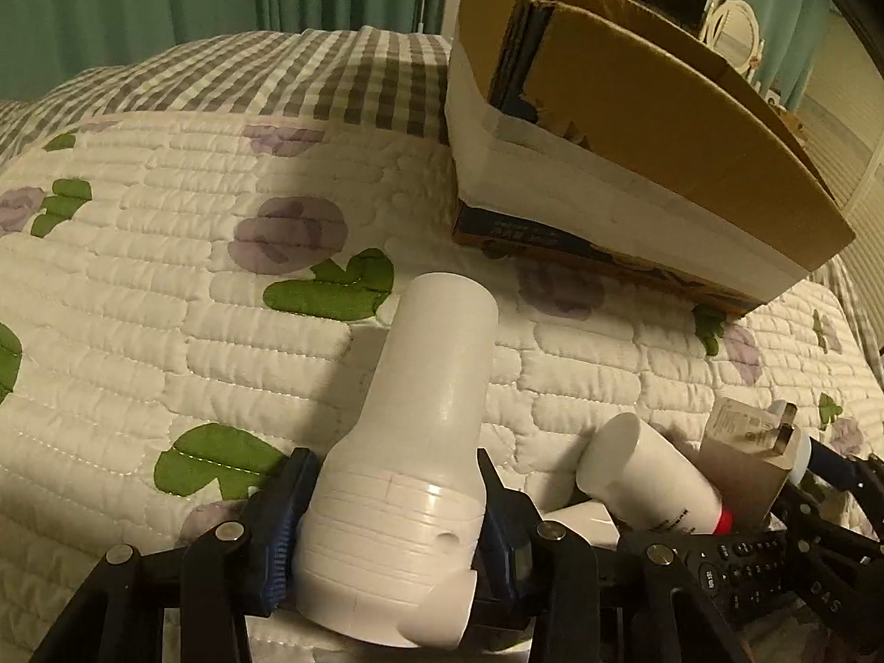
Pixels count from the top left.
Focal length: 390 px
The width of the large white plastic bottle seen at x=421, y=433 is 3.5cm.
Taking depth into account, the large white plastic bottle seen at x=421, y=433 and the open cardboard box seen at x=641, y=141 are 10.6cm apart.
